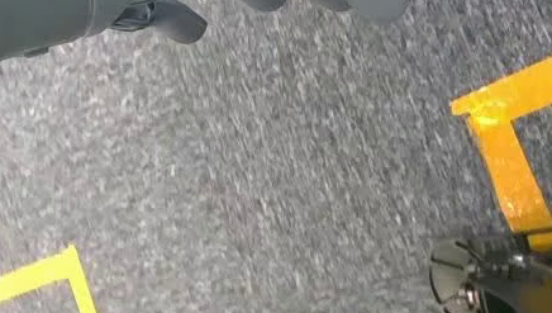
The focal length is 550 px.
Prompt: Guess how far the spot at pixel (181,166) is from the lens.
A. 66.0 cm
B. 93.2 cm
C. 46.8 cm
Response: C.

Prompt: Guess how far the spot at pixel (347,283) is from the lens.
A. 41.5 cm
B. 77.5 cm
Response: A.

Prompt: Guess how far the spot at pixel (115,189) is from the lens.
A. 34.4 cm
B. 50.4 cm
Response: B.

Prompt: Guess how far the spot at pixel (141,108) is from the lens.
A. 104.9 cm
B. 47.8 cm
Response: B.

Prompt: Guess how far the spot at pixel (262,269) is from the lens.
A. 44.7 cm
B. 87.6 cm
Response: A.

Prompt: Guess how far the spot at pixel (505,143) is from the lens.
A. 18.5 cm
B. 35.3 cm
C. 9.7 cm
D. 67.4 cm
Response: B.

